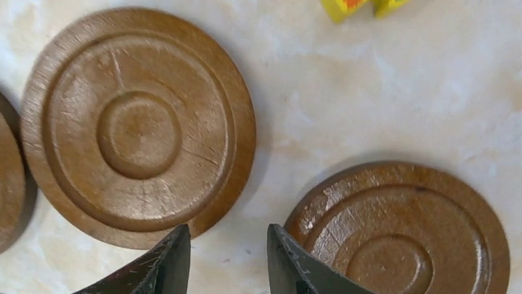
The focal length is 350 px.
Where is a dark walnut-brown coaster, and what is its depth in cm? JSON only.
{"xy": [393, 223], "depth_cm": 16.1}
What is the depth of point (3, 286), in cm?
19.0
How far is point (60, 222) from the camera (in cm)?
18.0
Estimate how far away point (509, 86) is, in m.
0.154
